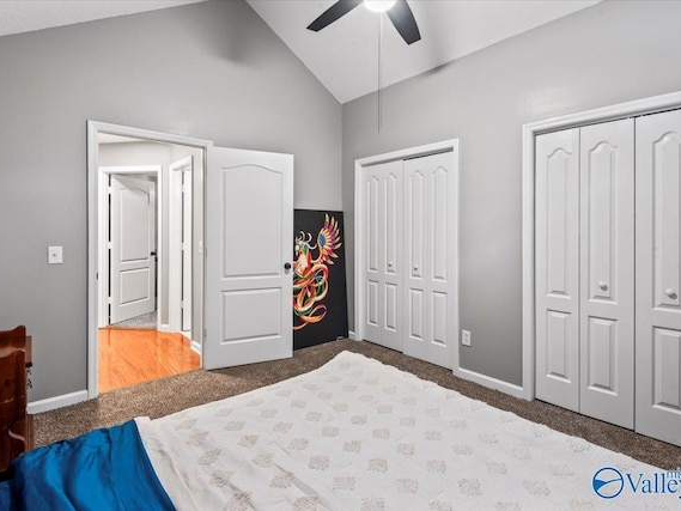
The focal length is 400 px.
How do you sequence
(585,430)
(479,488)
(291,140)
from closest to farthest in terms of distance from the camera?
(479,488), (585,430), (291,140)

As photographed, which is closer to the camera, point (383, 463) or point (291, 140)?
point (383, 463)

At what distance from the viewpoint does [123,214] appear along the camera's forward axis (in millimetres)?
5385

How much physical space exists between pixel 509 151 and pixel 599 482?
8.08 feet

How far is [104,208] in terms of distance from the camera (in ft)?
17.1

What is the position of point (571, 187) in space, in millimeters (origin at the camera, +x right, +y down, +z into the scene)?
(1548, -457, 2740)

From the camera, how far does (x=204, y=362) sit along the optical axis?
349cm

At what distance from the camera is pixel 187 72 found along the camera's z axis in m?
3.31

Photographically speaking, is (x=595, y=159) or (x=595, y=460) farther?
(x=595, y=159)

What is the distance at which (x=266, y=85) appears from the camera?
12.6 feet

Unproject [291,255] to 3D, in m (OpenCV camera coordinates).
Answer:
(-0.48, 0.00, 3.90)

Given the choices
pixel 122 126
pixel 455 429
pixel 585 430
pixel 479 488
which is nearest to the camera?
pixel 479 488

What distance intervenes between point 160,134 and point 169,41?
755mm

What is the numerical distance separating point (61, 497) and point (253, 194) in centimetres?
298

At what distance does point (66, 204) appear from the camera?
2.76m

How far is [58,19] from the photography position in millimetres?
2615

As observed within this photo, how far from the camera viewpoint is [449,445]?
1266mm

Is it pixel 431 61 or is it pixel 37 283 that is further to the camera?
pixel 431 61

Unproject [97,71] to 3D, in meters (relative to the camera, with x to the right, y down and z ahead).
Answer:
(-1.74, -1.32, 2.86)

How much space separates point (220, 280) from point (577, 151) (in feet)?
9.50

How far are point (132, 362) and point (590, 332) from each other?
3.79 metres

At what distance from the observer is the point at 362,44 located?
12.1 feet

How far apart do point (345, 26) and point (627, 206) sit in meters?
2.66
